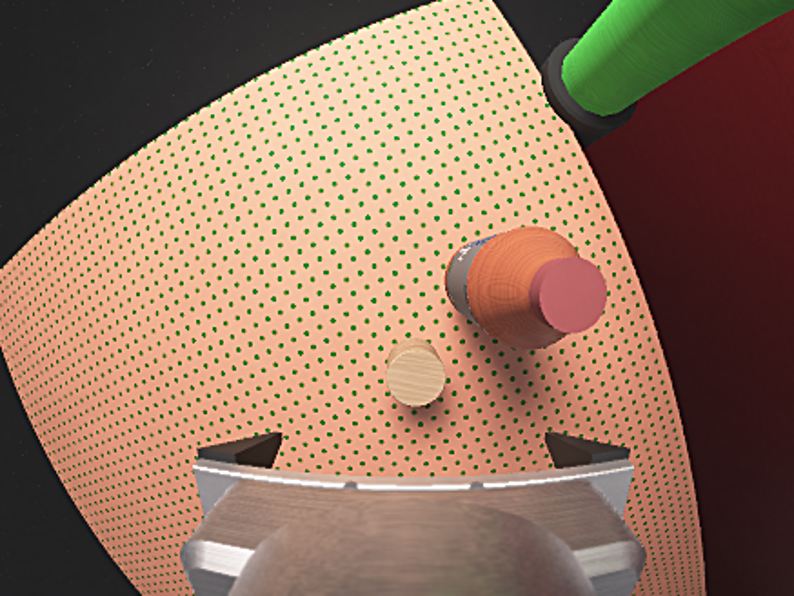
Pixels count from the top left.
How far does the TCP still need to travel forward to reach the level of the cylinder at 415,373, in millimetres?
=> 119 millimetres
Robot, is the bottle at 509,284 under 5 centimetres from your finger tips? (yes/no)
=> no
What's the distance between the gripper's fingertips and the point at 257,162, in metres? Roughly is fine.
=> 0.26 metres
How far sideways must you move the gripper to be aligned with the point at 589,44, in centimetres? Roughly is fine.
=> right by 13 centimetres
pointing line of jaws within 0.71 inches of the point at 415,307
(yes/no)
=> no
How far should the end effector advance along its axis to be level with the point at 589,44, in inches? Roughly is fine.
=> 4 inches
